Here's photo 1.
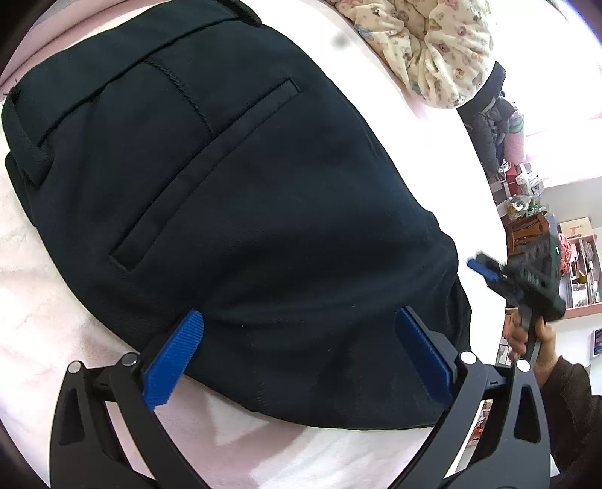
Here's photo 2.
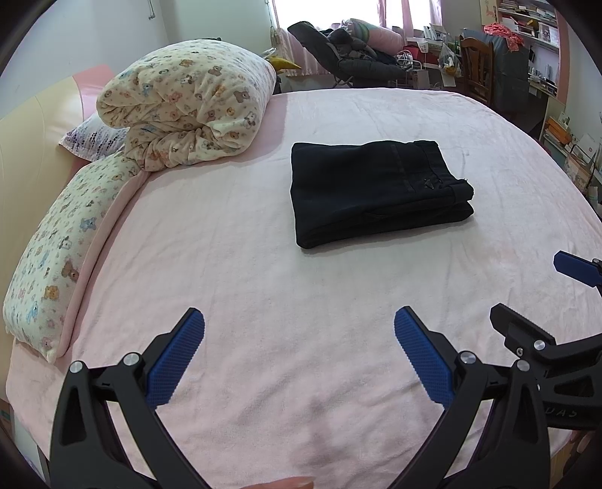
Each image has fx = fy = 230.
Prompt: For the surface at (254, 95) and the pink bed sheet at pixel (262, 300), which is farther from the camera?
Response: The surface at (254, 95) is the farther one.

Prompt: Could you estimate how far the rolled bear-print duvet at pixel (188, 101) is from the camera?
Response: The rolled bear-print duvet at pixel (188, 101) sits about 443 mm away.

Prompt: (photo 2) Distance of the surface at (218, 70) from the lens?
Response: Somewhere near 423 mm.

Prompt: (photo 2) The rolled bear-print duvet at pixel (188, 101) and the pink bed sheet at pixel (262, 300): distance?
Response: Roughly 515 mm in a straight line.

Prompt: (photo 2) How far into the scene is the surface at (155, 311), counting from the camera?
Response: It's roughly 291 mm from the lens.

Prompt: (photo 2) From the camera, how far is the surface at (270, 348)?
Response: 246 mm or so.

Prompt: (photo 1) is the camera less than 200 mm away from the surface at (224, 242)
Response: yes

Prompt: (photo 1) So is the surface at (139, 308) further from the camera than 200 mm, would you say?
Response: no

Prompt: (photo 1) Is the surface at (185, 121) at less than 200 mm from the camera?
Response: yes

